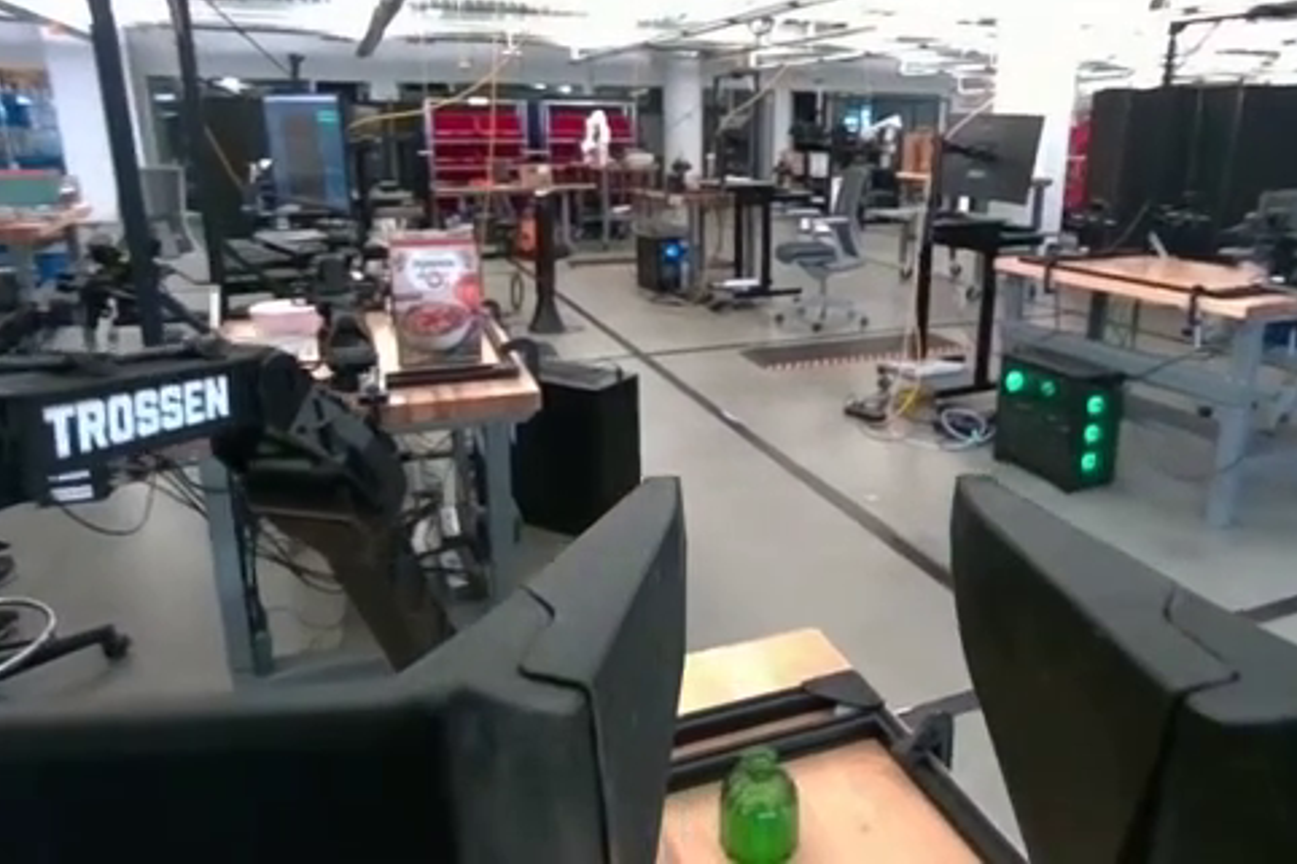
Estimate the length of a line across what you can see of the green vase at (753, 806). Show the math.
Real size ≈ 6.0 cm
Edge pixels: (722, 806), (797, 806)
Size in the image = 797 - 722 = 75 px
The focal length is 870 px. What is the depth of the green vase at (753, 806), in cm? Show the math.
Distance from the camera = focal length · real size / size in the image = 870 · 6.0 / 75 = 69.6 cm
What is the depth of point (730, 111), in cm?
577.2
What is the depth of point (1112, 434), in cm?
365.8
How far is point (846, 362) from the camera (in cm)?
565.5
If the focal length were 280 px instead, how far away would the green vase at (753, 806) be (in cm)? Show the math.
Distance from the camera = focal length · real size / size in the image = 280 · 6.0 / 75 = 22.4 cm
